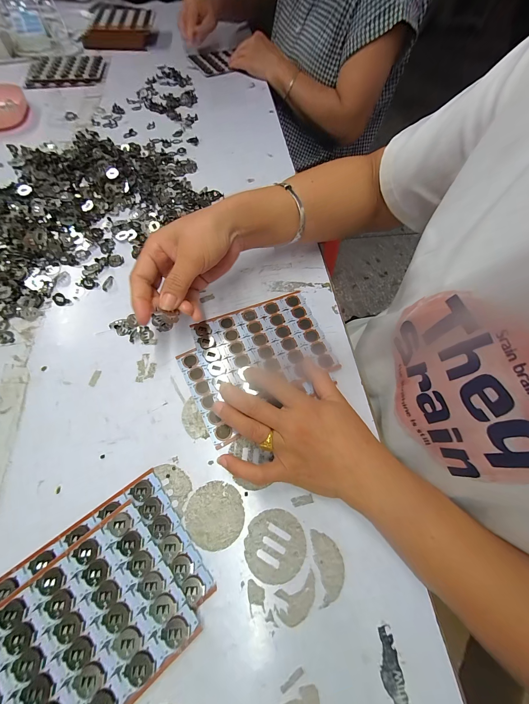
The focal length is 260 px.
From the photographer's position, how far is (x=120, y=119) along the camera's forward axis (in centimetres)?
53.3

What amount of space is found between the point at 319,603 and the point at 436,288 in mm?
277

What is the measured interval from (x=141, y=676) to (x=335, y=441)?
0.729 ft

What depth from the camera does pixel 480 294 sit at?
17.8cm

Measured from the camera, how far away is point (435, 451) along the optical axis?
22.1 centimetres

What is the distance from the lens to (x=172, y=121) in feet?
1.735

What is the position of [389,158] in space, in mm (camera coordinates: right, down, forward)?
(143, -221, 297)

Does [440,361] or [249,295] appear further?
[249,295]

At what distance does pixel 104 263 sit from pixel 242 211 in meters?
0.219

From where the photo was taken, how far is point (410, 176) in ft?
0.898

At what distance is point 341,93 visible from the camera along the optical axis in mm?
567

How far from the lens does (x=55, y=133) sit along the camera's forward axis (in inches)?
19.72

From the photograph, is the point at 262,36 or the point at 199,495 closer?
the point at 199,495

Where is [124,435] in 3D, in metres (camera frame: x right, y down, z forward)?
(-0.146, 0.087, 0.271)

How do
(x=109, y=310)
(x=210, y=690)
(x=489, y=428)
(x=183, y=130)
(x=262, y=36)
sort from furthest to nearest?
(x=262, y=36) → (x=183, y=130) → (x=109, y=310) → (x=210, y=690) → (x=489, y=428)

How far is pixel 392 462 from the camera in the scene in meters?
0.231

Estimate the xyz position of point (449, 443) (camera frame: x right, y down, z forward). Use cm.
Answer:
(14.6, 7.2, 20.5)

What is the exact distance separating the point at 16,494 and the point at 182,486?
0.155 metres

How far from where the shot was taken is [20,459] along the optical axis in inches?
10.21

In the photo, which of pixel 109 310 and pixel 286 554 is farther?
pixel 109 310

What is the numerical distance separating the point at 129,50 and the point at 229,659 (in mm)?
1158

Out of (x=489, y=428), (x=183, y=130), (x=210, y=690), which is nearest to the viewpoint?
(x=489, y=428)

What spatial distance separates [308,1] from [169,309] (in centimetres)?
83.5
